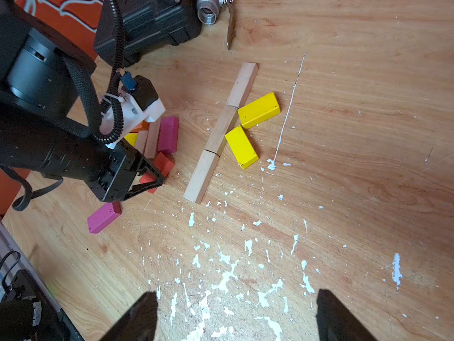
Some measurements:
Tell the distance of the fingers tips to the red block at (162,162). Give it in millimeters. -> The red block at (162,162) sits 307mm from the gripper's fingertips.
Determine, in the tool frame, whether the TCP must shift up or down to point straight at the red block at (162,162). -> In the end effector's frame, the vertical direction toward the red block at (162,162) is down.
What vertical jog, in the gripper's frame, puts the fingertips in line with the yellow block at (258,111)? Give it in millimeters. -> The gripper's vertical error to the yellow block at (258,111), expressed in its own frame, is 30mm up.
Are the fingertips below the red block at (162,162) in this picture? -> Yes.
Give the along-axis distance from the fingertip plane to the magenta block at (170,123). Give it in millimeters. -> The gripper's remaining advance to be level with the magenta block at (170,123) is 319mm.
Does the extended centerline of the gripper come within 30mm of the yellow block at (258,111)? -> no
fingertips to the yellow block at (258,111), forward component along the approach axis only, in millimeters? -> To be level with the yellow block at (258,111), the gripper must still advance 267mm.
